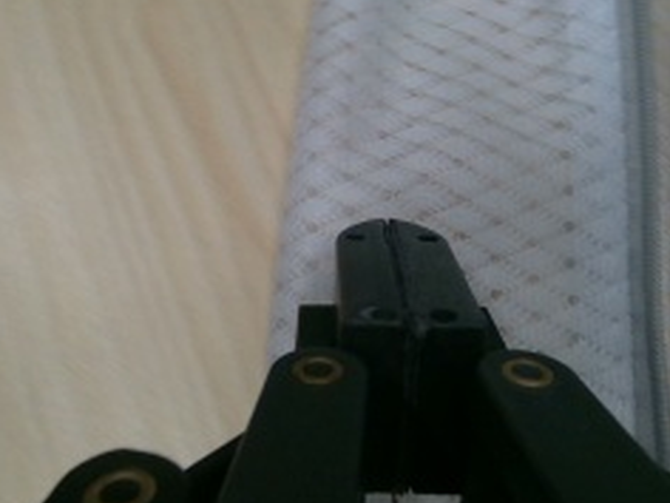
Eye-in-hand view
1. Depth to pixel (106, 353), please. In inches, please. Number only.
4.4
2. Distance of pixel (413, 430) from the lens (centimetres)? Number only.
7.7
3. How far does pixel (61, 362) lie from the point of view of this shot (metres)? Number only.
0.113
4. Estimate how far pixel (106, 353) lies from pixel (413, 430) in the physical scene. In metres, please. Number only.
0.063
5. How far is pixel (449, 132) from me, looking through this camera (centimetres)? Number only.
12.1
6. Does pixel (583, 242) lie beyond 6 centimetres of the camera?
Yes.
